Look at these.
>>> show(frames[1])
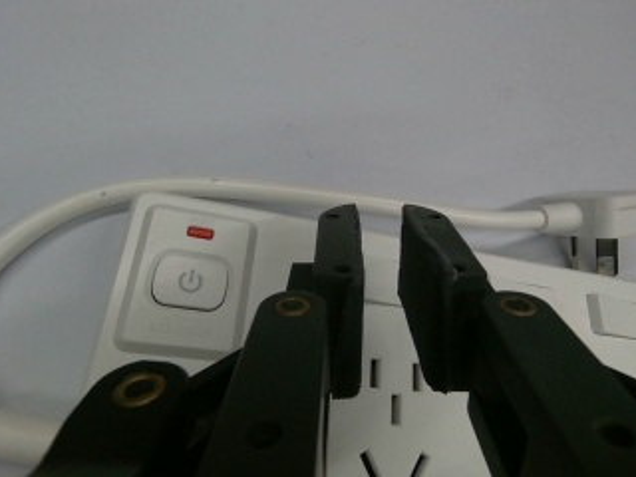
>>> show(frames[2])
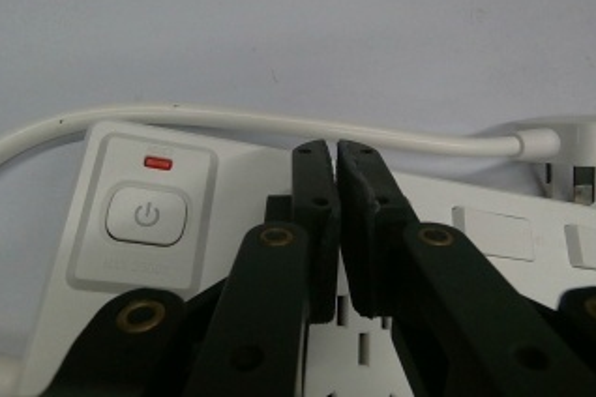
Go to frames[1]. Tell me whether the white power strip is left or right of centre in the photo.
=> left
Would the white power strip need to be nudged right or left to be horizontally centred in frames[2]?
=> left
